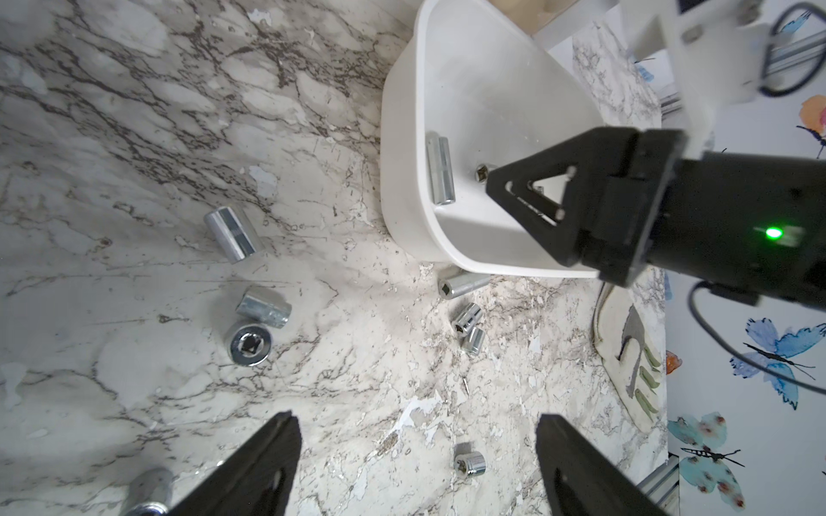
hey, quick one: which side does the fat socket @ (233,233) need to scoot toward to be centred horizontally in the picture? Right.
The slim socket @ (465,284) doesn't move. Which way, right or left, does the upright socket @ (248,344) need to travel in the image to reach it? Right.
On screen, is the upright socket @ (248,344) positioned down or up compared with the fat socket @ (233,233)? Down.
To be at the slim socket @ (465,284), must the upright socket @ (248,344) go farther from the camera or closer to it? Farther.
With the fat socket @ (233,233) as the destination, does the slim socket @ (465,284) travel closer to the camera or farther from the camera? Closer.
